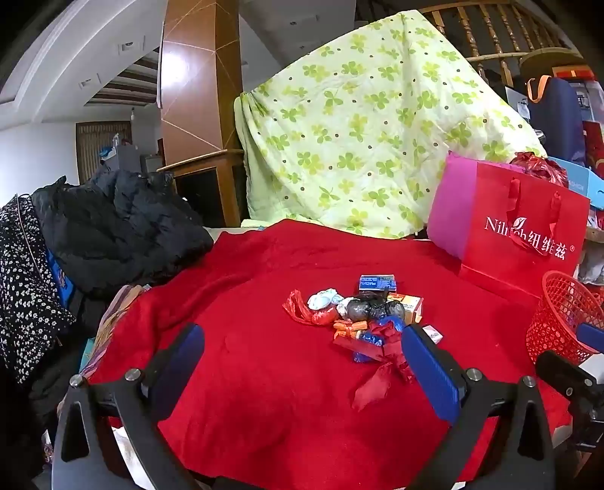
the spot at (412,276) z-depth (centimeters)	61.7
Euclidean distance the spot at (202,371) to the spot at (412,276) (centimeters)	58.8
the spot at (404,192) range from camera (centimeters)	105.3
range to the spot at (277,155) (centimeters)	108.1
